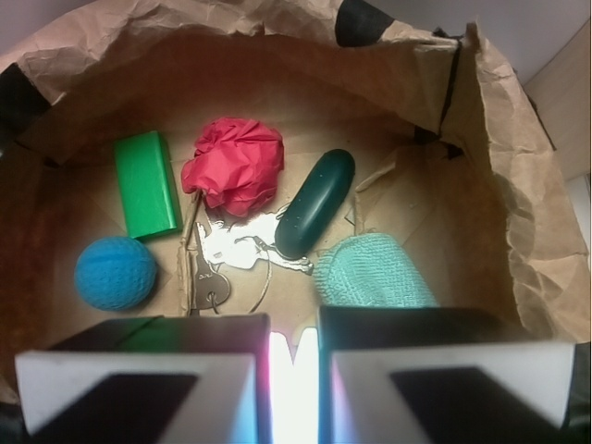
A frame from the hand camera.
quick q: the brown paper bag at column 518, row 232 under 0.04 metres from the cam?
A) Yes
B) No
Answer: B)
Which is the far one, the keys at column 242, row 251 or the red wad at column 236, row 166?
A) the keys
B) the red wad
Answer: A)
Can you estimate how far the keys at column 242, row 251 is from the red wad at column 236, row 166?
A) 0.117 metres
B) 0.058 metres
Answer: B)
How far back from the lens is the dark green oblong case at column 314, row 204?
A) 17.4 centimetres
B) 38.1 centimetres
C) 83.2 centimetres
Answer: A)
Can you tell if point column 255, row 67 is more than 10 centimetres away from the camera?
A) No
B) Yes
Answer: B)
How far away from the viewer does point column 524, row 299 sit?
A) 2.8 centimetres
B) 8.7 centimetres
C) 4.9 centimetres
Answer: B)
